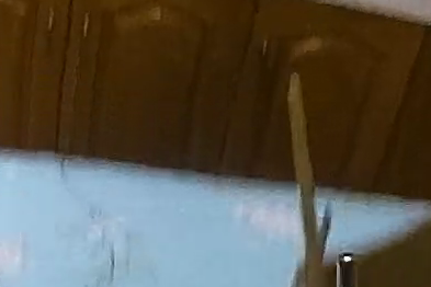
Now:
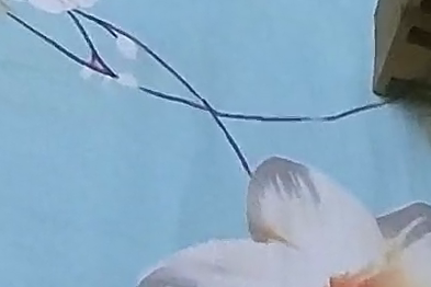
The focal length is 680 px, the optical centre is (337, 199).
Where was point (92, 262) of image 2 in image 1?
out of view
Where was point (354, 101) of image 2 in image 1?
out of view
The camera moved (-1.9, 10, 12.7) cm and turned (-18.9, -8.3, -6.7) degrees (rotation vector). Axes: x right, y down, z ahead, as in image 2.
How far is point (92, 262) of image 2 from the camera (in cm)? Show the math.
In image 1: out of view, so can't triangulate
Estimated depth ≈ 18.8 cm
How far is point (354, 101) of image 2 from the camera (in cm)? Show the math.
In image 1: out of view, so can't triangulate
Estimated depth ≈ 25.7 cm
